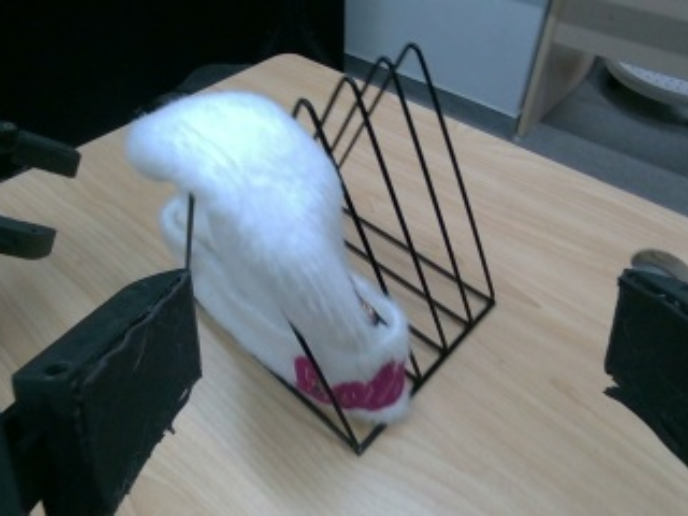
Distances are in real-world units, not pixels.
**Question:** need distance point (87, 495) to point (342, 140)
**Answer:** 48.7cm.

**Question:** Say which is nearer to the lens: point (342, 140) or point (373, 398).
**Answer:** Point (373, 398).

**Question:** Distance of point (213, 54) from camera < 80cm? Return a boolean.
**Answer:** False

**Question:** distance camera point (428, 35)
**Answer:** 150.8cm.

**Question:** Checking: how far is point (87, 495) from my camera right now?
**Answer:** 6.2cm.

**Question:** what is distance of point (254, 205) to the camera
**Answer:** 18.6cm.

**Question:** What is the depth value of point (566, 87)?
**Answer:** 162.5cm.

